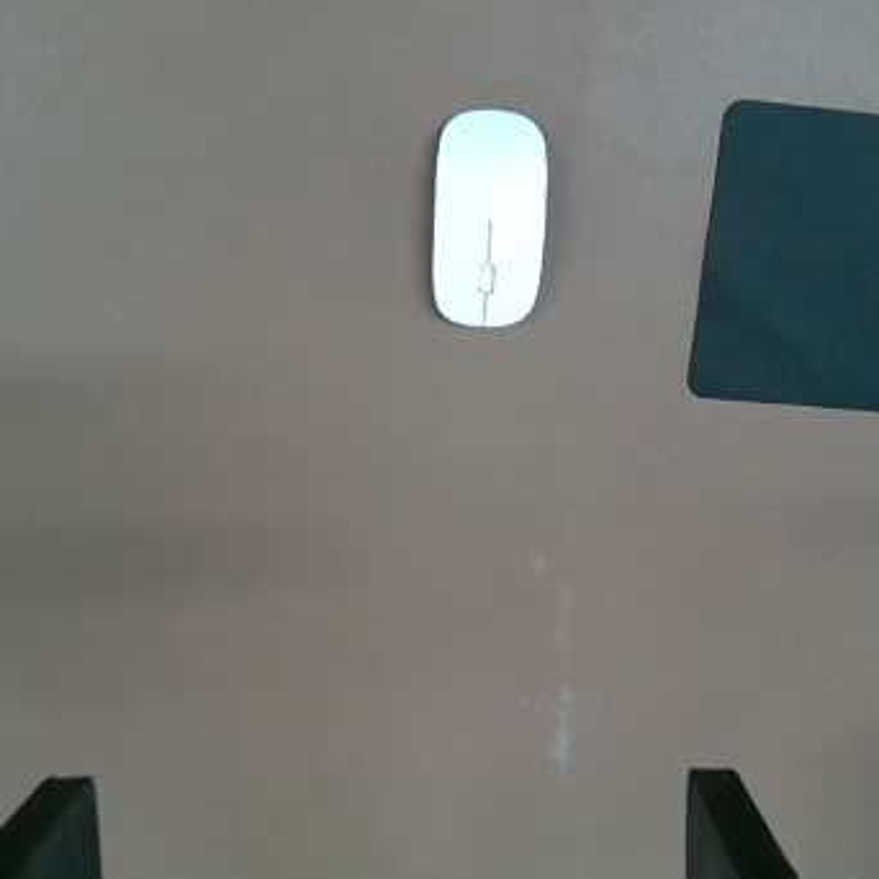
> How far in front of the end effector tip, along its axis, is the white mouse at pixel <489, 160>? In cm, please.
The gripper's remaining advance to be level with the white mouse at pixel <489, 160> is 36.9 centimetres.
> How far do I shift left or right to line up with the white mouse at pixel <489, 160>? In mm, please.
Lining my fingers up with the white mouse at pixel <489, 160> takes a sideways move of 25 millimetres to the right.
